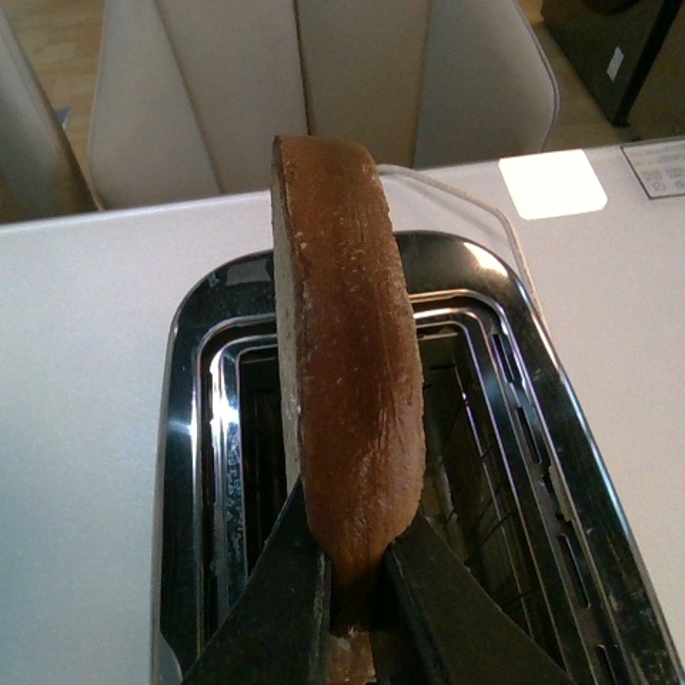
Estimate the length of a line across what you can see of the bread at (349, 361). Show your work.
Physical size ≈ 7.8 cm
Opposite edges: (335, 139), (365, 605)
Size in the image = √((365 − 335)² + (605 − 139)²) = 467 px
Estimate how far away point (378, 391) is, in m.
0.077
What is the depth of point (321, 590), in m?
0.069
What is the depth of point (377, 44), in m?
0.612
